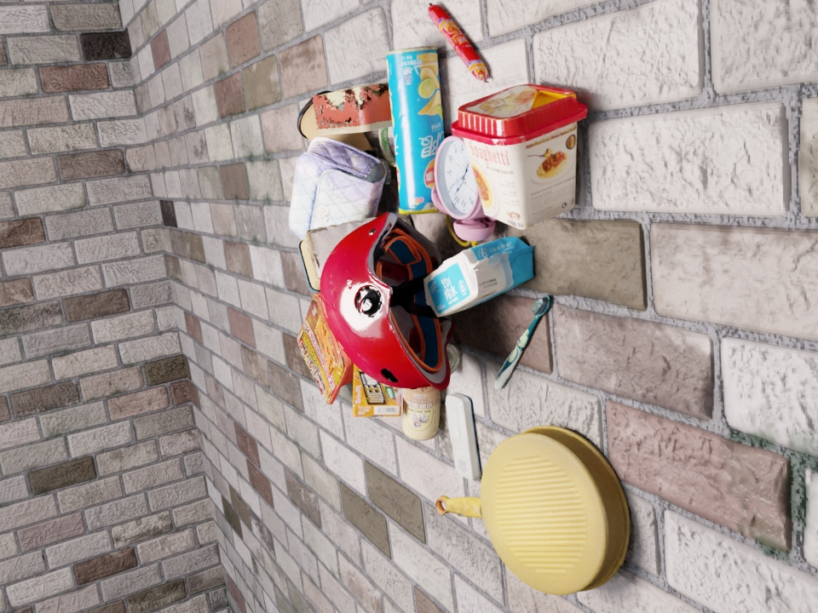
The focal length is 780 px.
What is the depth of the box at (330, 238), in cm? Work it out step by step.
Edges: (374, 217), (313, 291)
True size across the line of sight ≈ 14.0 cm
Apparent size = √((374 - 313)² + (291 - 217)²) = 96 px
Distance from the camera = focal length · true size / apparent size = 780 · 14.0 / 96 = 113.8 cm
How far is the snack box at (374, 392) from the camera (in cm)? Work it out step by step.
Edges: (352, 398), (402, 398)
True size across the line of sight ≈ 7.9 cm
Apparent size = 402 - 352 = 50 px
Distance from the camera = focal length · true size / apparent size = 780 · 7.9 / 50 = 123.2 cm
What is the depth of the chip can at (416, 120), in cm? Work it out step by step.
Edges: (409, 48), (424, 213)
True size across the line of sight ≈ 22.0 cm
Apparent size = √((424 - 409)² + (213 - 48)²) = 166 px
Distance from the camera = focal length · true size / apparent size = 780 · 22.0 / 166 = 103.4 cm
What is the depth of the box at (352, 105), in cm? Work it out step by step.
Edges: (314, 115), (390, 104)
True size across the line of sight ≈ 11.0 cm
Apparent size = √((390 - 314)² + (115 - 104)²) = 77 px
Distance from the camera = focal length · true size / apparent size = 780 · 11.0 / 77 = 111.4 cm
